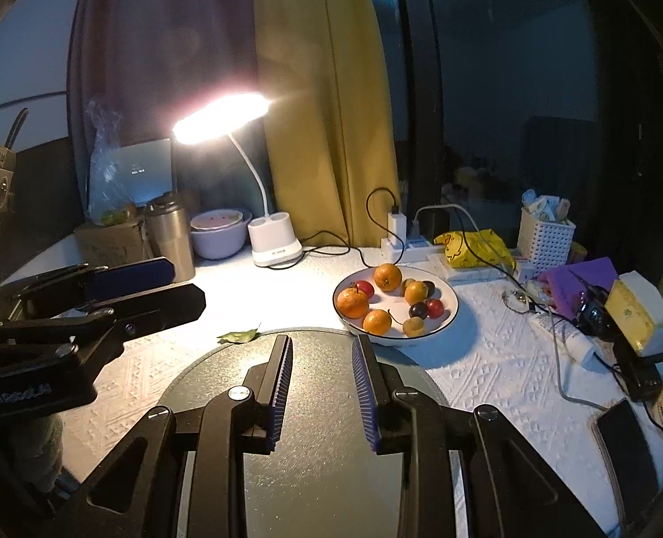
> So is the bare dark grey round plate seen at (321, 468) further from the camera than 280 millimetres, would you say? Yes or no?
No
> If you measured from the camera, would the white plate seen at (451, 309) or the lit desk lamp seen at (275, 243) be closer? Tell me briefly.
The white plate.
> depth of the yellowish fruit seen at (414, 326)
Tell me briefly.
Somewhere near 319 millimetres.
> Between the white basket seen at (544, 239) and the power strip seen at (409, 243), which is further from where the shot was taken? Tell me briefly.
It would be the power strip.
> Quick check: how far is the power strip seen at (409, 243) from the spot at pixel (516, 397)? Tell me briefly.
The distance is about 366 millimetres.
